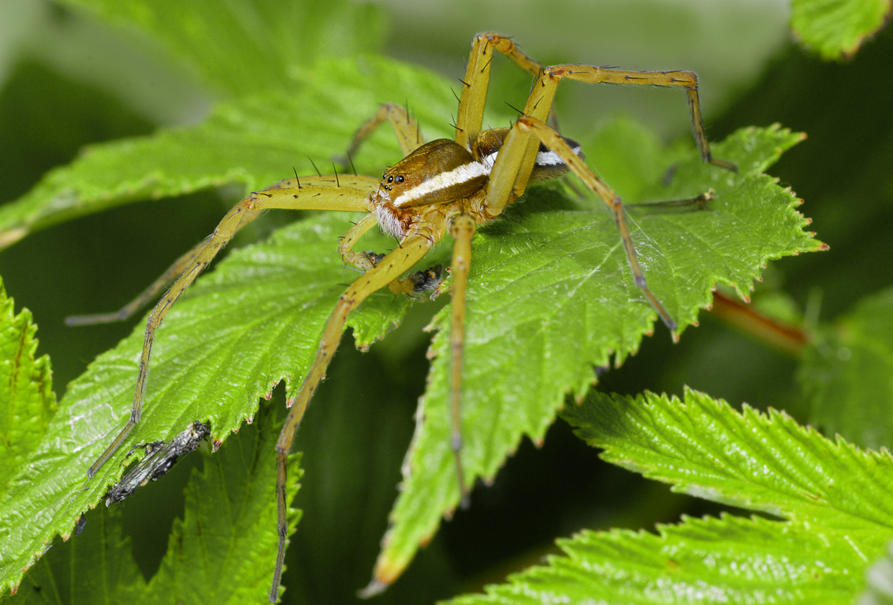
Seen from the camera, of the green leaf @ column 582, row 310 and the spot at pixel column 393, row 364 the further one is the spot at pixel column 393, row 364.
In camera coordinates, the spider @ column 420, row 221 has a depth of 6.5 centimeters.
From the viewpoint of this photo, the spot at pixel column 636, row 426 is 5.1 centimeters away.
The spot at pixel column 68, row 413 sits 5.5 centimeters from the camera.
